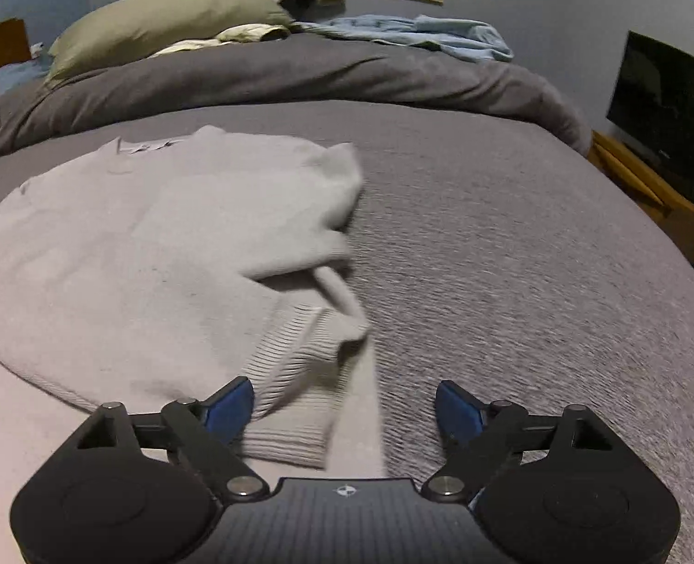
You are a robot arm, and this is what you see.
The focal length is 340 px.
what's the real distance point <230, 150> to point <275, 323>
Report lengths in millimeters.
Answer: 273 mm
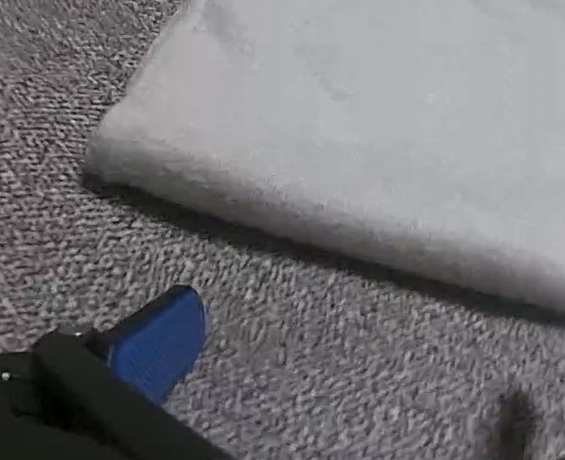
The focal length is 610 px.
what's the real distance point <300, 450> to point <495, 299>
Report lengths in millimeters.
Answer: 93 mm
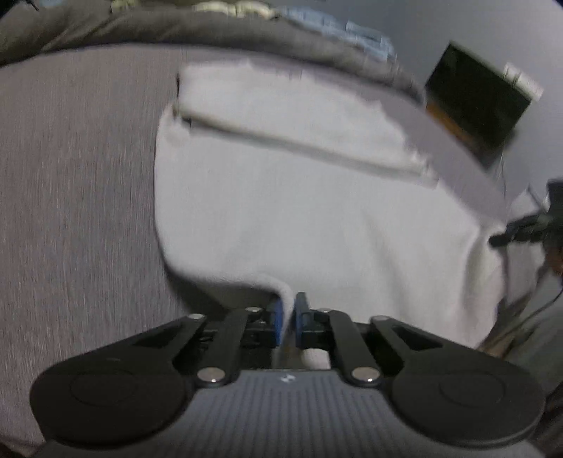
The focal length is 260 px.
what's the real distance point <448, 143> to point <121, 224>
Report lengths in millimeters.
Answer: 963 mm
